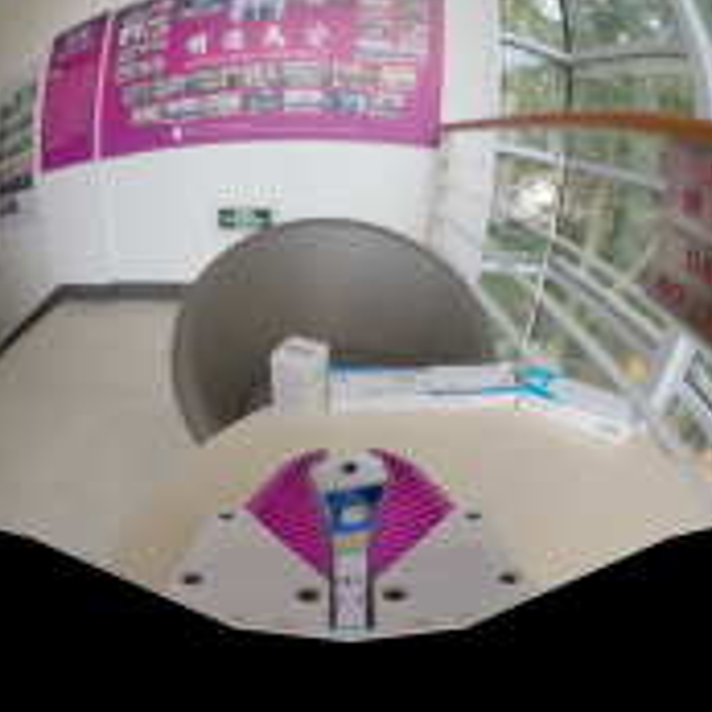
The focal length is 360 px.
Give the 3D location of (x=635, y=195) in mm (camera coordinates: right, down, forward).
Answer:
(1536, -808, 1344)

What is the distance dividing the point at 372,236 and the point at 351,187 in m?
1.185

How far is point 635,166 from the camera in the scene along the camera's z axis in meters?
1.286

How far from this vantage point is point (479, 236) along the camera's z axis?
7.054ft

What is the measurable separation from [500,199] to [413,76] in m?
1.025

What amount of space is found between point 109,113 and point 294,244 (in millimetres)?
1965

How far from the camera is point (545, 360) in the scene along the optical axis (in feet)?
8.248

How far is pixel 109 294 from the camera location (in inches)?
87.18

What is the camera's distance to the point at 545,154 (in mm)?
1895

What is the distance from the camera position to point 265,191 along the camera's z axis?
195.5 centimetres

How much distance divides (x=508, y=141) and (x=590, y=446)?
2.275m

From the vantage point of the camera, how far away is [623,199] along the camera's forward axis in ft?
4.769

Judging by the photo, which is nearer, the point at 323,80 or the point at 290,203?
the point at 323,80

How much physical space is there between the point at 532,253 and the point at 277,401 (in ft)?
8.683

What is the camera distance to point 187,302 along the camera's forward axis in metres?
0.820

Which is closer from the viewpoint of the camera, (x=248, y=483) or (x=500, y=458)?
(x=248, y=483)

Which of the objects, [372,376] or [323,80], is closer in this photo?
[372,376]

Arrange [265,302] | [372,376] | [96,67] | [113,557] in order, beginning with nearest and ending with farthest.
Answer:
[113,557] < [372,376] < [265,302] < [96,67]

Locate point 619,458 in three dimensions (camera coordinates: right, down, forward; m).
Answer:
(0.299, 0.128, 0.315)

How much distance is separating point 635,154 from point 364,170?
5.403 ft

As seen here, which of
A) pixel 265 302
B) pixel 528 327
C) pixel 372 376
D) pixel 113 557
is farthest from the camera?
pixel 528 327

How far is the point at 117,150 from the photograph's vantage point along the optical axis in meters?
1.664

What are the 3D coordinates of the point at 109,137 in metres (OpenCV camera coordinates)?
(-1.636, -1.373, 1.599)
